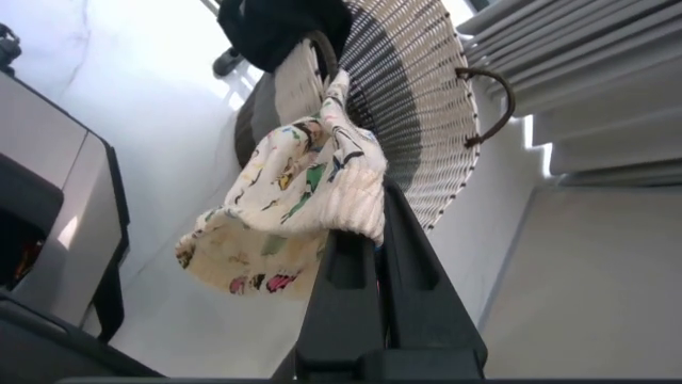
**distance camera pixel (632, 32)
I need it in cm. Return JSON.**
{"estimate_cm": 95.5}

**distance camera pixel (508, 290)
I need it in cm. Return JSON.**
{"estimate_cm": 127.8}

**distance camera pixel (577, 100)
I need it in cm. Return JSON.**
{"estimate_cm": 122.2}

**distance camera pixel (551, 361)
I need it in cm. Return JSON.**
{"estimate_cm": 105.7}

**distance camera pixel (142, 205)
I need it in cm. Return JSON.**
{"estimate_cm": 76.2}

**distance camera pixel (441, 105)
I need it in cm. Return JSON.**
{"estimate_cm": 70.6}

